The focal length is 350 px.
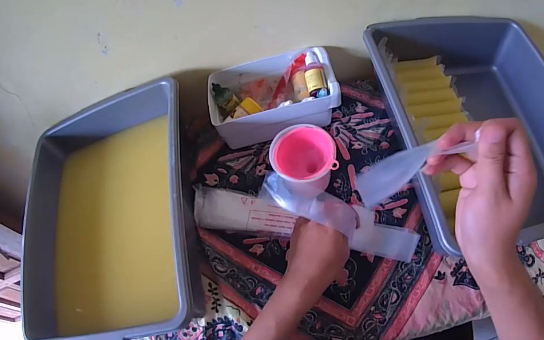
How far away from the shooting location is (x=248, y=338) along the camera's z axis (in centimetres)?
38.8

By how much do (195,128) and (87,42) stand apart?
25.2cm

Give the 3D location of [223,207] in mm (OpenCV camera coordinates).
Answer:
(-74, 55, 529)

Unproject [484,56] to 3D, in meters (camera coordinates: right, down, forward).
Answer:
(0.389, -0.234, 0.557)

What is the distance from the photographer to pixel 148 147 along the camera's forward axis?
1.966ft

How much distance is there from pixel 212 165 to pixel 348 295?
303 mm

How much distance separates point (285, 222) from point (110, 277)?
0.915 ft

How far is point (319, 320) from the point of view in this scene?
44.1cm

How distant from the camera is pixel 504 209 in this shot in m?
0.21

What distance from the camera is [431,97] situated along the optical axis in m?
0.50

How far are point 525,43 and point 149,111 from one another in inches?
26.30

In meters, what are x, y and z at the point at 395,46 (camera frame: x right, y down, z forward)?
(0.189, -0.206, 0.520)

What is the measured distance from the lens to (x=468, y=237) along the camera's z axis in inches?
9.26

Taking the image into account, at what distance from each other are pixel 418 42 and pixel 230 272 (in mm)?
474

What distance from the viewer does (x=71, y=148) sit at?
61.1 centimetres

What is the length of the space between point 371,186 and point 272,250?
19.4 cm

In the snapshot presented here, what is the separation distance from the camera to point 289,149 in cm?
49.6

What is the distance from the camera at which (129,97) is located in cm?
55.3
